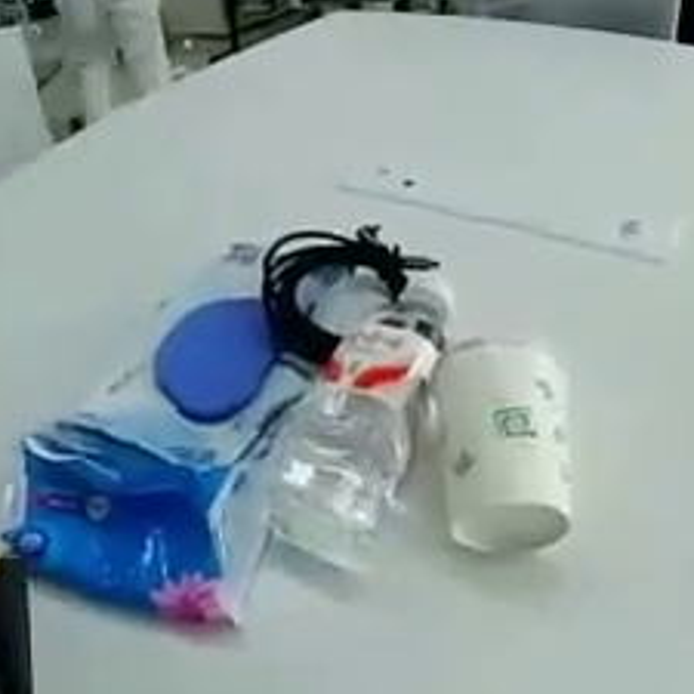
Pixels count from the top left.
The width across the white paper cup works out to 57 mm.
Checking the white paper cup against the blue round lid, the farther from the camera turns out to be the blue round lid.
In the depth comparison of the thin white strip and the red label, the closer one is the red label.
